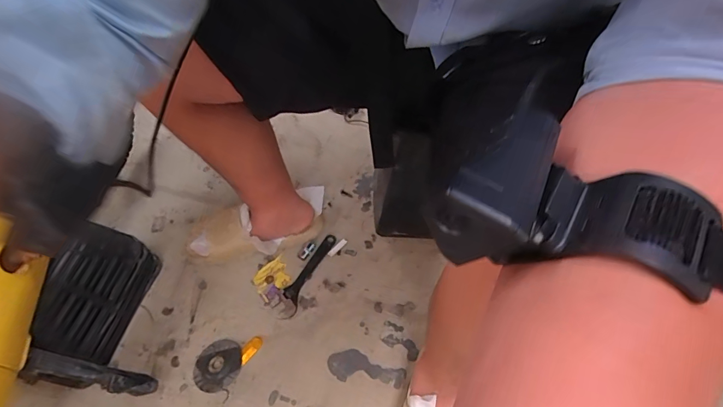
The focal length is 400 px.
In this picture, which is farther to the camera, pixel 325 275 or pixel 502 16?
pixel 325 275

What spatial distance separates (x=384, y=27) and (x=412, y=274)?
47.3 cm

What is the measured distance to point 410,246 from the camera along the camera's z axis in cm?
80.8

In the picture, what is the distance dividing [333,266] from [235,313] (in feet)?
0.691

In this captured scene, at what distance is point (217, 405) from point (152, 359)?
0.541 feet

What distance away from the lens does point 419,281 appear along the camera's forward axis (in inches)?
30.06

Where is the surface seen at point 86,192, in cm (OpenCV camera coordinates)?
(-17.4, -0.7, 25.2)

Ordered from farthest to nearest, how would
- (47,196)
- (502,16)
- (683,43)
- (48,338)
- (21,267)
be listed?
(48,338) → (21,267) → (502,16) → (47,196) → (683,43)

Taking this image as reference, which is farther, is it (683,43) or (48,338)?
(48,338)

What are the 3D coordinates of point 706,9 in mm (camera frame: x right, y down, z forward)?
(145, -82, 165)

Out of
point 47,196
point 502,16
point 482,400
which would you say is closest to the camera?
point 482,400

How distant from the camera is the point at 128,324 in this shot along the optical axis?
0.783m

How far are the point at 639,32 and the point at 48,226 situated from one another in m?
0.319

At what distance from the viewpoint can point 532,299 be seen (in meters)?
0.127

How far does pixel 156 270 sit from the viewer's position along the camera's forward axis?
0.846 meters

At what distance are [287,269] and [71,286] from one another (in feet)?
1.197

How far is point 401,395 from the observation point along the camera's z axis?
25.88 inches

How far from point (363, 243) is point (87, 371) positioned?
0.514 m

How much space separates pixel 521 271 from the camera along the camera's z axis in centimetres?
14.5

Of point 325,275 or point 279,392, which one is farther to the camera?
point 325,275

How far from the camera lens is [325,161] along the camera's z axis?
1012 millimetres

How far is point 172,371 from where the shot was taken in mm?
718

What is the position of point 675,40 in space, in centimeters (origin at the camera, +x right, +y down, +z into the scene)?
(14.0, -7.2, 17.5)
